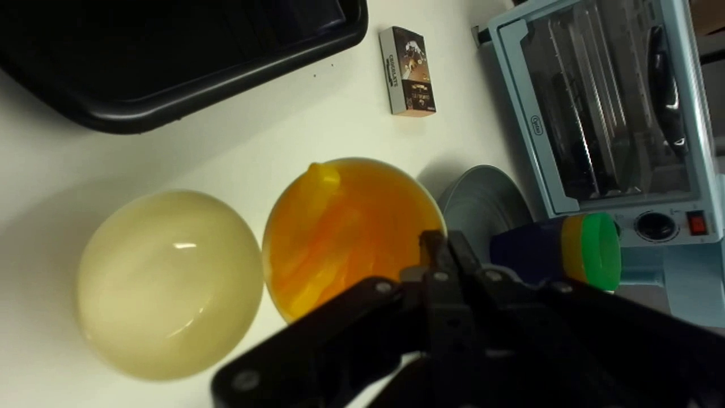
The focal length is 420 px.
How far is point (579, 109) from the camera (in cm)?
51.2
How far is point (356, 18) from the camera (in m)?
0.315
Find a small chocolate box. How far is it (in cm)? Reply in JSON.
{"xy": [401, 43], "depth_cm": 37.3}
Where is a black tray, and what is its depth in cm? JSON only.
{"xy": [129, 64], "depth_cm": 21.0}
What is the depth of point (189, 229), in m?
0.203
